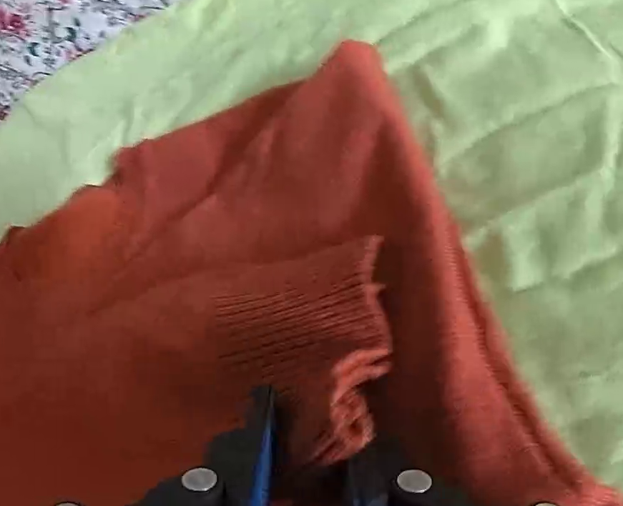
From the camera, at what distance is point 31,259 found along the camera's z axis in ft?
0.87

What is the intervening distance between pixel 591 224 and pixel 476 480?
0.283 ft

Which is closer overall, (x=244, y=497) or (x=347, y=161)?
(x=244, y=497)

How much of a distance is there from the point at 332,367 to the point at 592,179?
0.348 feet

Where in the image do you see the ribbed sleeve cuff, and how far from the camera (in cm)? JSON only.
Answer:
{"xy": [308, 328], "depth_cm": 11.8}

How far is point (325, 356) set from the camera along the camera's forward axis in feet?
0.37

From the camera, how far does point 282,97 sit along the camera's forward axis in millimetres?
219

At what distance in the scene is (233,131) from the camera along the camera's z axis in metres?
0.23

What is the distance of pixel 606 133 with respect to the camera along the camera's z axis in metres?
0.13

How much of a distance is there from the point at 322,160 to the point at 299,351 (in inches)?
3.33

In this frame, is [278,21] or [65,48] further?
[65,48]

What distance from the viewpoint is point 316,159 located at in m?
0.17

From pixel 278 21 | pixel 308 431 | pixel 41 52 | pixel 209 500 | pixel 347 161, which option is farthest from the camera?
pixel 41 52

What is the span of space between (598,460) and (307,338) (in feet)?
0.28

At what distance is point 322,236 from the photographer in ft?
0.51

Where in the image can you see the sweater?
(165, 328)

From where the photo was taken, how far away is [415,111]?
0.18 m

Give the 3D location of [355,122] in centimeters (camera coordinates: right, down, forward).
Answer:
(1.7, -5.2, 16.9)

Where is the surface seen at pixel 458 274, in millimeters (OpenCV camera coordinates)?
(41, 5, 119)
